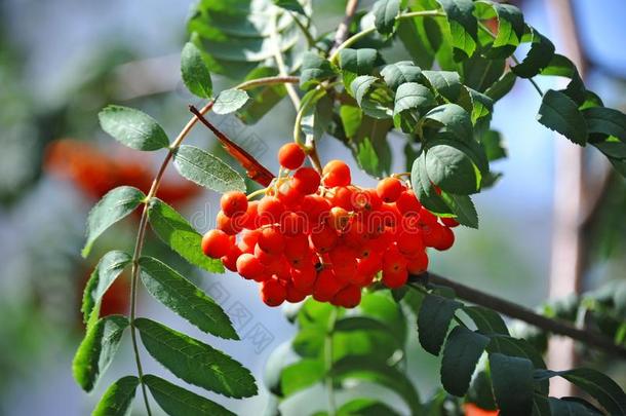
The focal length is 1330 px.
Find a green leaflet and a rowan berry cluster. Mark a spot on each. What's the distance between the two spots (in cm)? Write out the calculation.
Green leaflet: pixel (196, 361), depth ≈ 45.7 cm
Rowan berry cluster: pixel (325, 234), depth ≈ 43.5 cm
Offset in the image plane ≈ 6.2 cm
Depth offset = 45.7 - 43.5 = 2.2 cm
Total distance = √(offset in the image plane² + depth offset²) = √(6.2² + 2.2²) = 6.6 cm
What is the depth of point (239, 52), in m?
0.578
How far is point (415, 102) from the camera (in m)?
0.425
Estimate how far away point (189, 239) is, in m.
0.471
